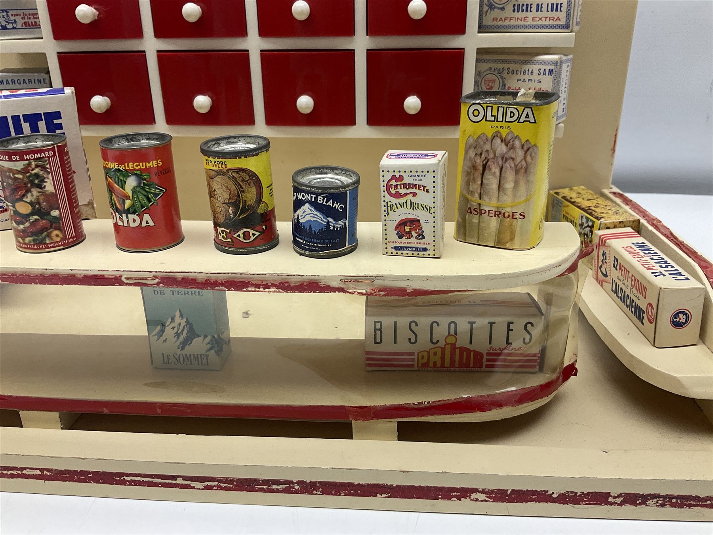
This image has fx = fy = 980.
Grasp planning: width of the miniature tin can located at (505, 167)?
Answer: approx. 26 mm
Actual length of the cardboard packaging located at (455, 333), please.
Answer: approx. 56 mm
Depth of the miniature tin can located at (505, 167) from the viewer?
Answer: approx. 284 mm
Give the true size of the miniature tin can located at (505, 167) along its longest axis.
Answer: approx. 45 mm
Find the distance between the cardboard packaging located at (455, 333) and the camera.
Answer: approx. 311 mm
